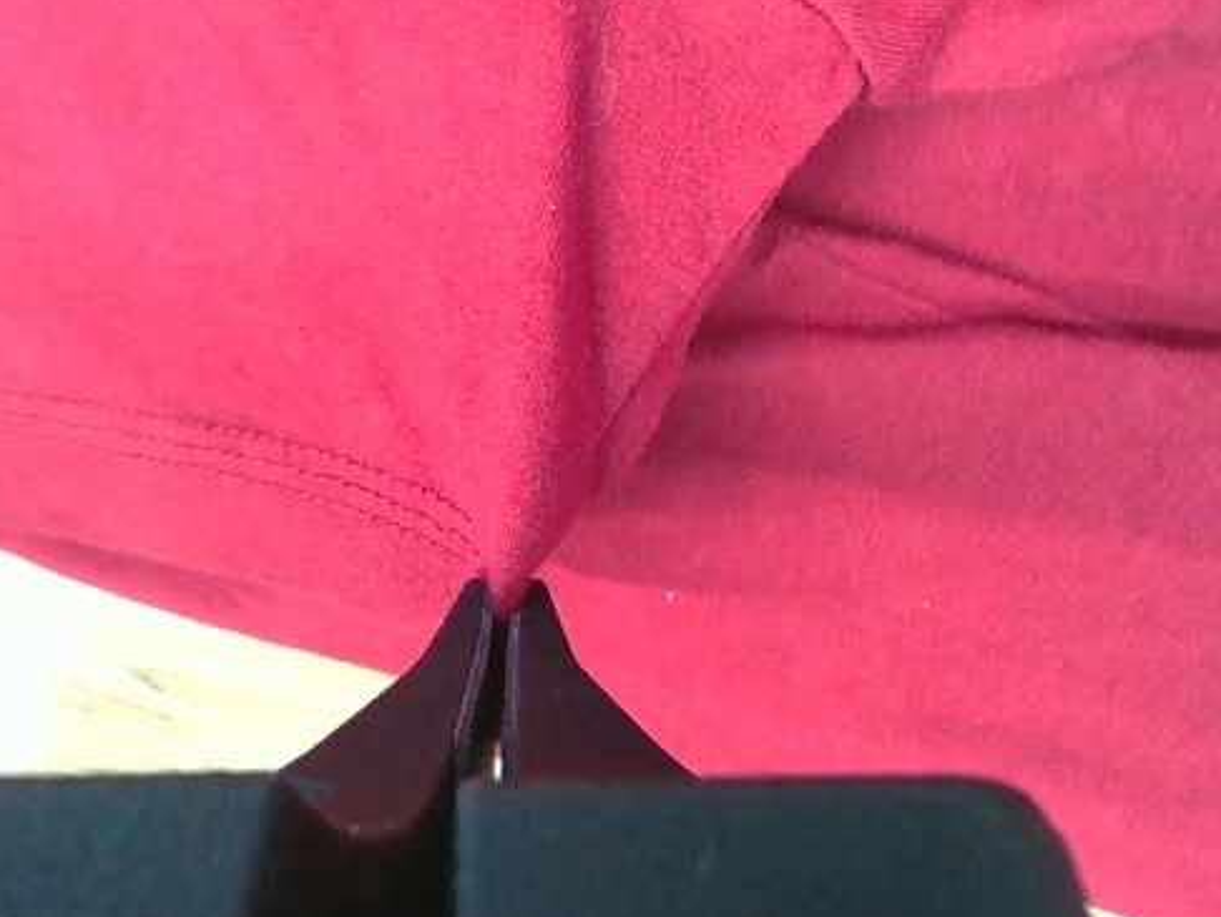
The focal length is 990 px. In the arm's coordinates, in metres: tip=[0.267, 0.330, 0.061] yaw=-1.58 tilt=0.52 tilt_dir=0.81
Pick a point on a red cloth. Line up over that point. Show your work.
Red cloth: pixel (252, 247)
Spot straight below the gripper: (607, 467)
Error right in the image ~ -0.047 m
Error up in the image ~ 0.047 m
Image right, in the arm's axes = (cos(yaw), sin(yaw)) = (cos(-1.58), sin(-1.58)) = (-0.009, -1.000)
Image up, in the arm's axes = (-sin(yaw), cos(yaw)) = (1.000, -0.009)
Move = error right * image right + error up * image up = -0.047 * (-0.009, -1.000) + 0.047 * (1.000, -0.009) = (0.047, 0.047) m
New position = tip + move = (0.267, 0.330) + (0.047, 0.047) = (0.314, 0.377) m
Distance to move = sqrt(0.047**2 + 0.047**2) = 0.066 m
Lined up before moving (within 0.02 m)? 0.066 >= 0.02, so no
